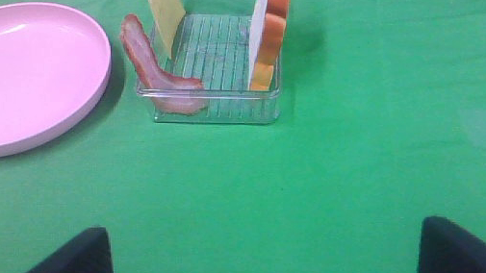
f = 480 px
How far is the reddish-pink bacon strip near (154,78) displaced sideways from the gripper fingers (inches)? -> 3.6 in left
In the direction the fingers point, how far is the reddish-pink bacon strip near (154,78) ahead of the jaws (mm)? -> 335 mm
